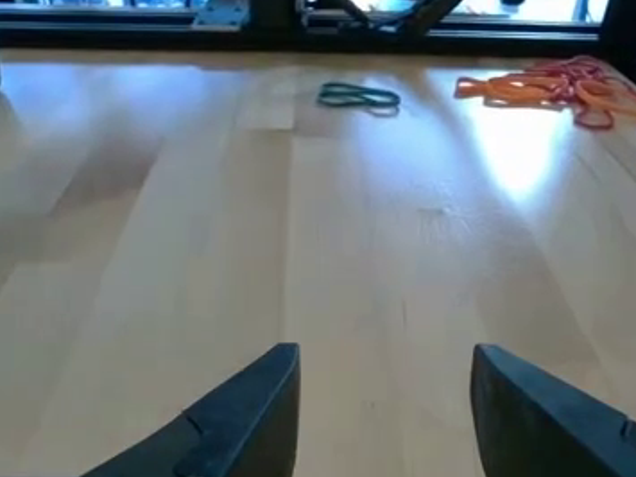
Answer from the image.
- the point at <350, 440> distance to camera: 21.2 cm.
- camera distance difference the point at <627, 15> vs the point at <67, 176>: 19.4 cm.
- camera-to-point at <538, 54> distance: 59.6 cm.
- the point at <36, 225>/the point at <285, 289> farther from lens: The point at <36, 225>.
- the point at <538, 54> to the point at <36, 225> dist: 50.0 cm.
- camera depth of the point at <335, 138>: 42.5 cm.
